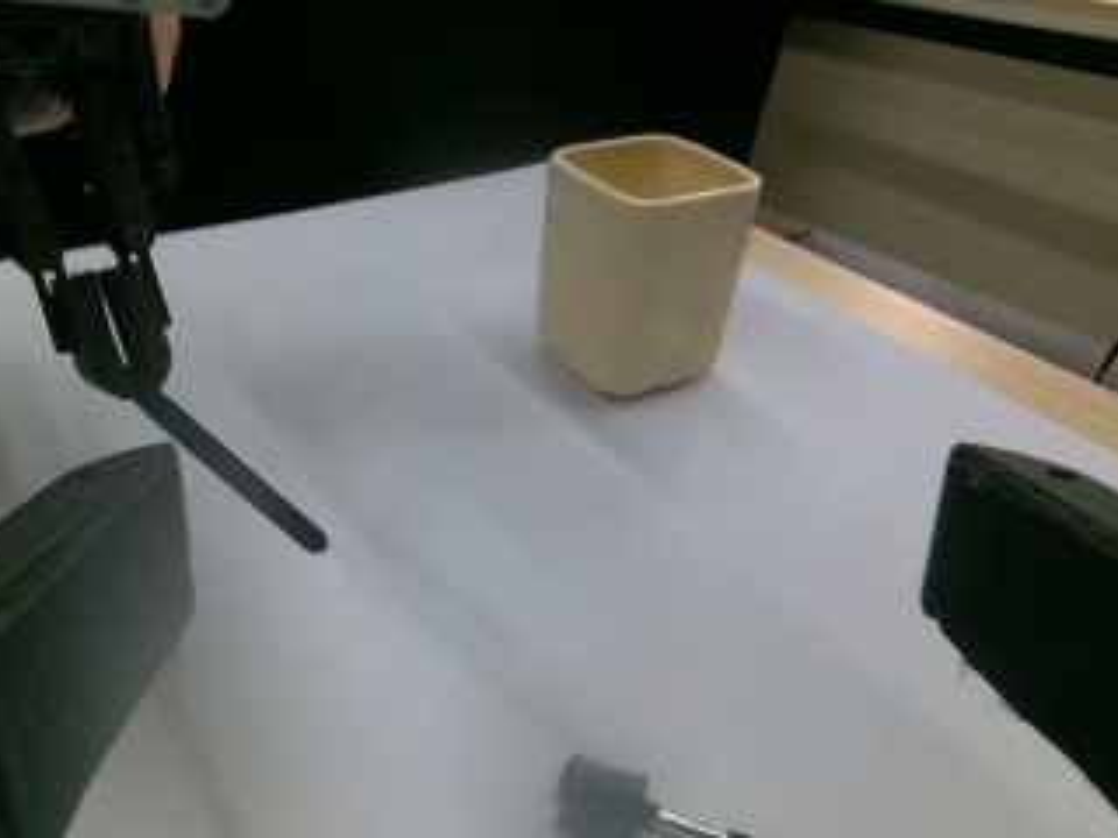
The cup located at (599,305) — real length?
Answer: 14.0 cm
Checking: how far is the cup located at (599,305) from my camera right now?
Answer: 36.5 cm
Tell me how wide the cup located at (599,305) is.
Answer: 9.7 cm
